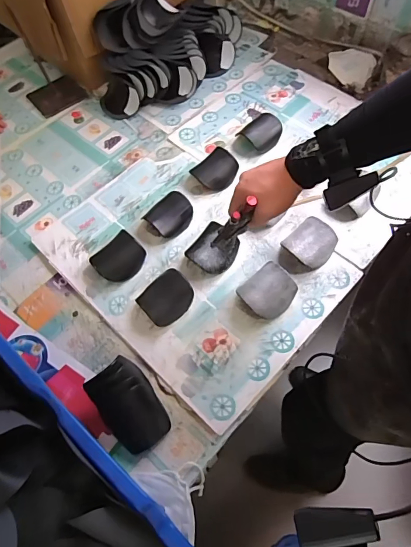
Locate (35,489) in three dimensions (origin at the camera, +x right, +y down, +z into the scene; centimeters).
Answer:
(-19.1, 24.3, 42.6)

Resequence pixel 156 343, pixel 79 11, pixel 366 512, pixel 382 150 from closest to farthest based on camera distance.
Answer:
1. pixel 366 512
2. pixel 382 150
3. pixel 156 343
4. pixel 79 11

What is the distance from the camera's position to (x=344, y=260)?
71.0 centimetres

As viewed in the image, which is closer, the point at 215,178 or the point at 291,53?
the point at 215,178

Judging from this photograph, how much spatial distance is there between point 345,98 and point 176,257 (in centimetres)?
59.9

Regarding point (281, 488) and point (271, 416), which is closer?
point (281, 488)

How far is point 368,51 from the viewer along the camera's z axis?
96.2cm

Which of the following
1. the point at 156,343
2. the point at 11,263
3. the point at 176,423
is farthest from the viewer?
the point at 11,263

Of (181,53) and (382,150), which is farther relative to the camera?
(181,53)

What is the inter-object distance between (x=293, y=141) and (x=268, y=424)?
0.89 meters

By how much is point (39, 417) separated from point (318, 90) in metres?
0.93

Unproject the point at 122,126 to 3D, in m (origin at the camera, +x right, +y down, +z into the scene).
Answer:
(-0.205, -0.361, 0.934)

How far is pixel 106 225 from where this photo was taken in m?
0.78

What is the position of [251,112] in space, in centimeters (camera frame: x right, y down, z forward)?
(11.0, -38.7, 91.3)

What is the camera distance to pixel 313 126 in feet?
2.96

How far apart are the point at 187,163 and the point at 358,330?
51.4cm

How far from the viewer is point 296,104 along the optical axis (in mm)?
925

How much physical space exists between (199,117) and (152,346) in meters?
0.58

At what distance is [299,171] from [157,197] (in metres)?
0.38

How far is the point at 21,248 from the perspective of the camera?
776 millimetres

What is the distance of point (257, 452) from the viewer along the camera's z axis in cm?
121.8

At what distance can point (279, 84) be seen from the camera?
3.159ft

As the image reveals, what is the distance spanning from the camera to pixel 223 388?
61.4 cm
